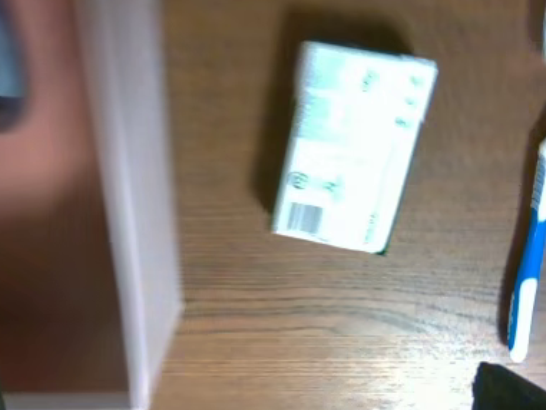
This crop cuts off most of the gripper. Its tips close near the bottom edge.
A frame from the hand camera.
Wrist camera view: which way, up or down, to aim the gripper at the box at pixel 363,88?
A) down B) up
B
Test item: indicate whether the box at pixel 363,88 is located left or right of the gripper.
A) left B) right
B
How far ahead of your fingertips is the box at pixel 363,88, counting only the way the gripper faces?
A) 132 mm B) 238 mm C) 73 mm D) 430 mm
A
